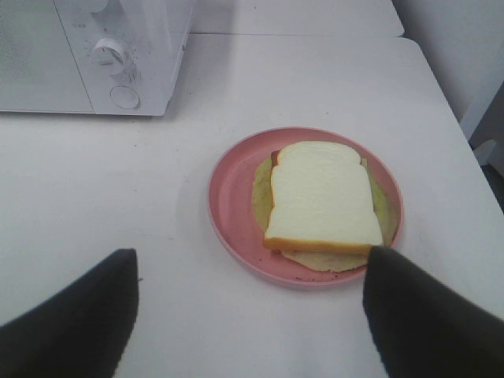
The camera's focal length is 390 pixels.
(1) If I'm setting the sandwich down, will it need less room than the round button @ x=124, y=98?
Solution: no
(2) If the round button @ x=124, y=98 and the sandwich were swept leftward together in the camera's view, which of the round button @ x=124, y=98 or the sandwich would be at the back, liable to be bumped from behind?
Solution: the sandwich
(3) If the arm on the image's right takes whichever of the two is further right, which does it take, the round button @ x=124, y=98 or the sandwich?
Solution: the sandwich
